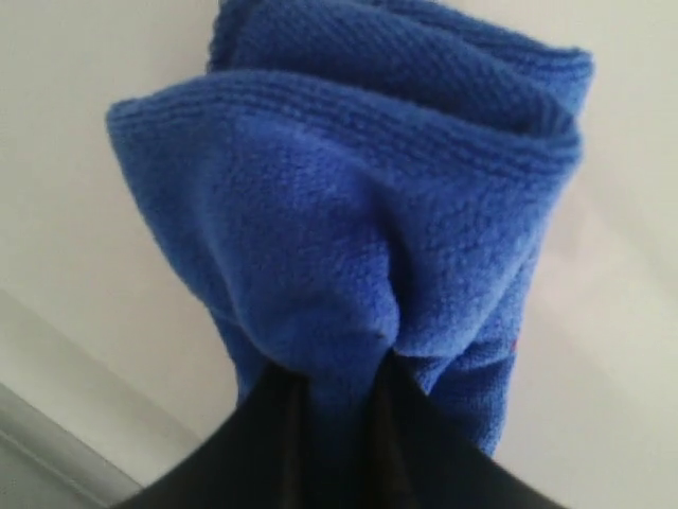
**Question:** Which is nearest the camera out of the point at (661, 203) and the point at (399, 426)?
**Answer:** The nearer one is the point at (399, 426).

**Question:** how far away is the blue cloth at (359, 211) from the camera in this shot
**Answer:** It's about 9.6 cm away.

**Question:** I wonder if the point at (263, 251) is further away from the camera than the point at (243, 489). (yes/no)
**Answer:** Yes

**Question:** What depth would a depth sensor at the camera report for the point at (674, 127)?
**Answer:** It's about 12.5 cm away.

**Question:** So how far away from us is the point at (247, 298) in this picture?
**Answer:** Roughly 9.9 cm from the viewpoint.

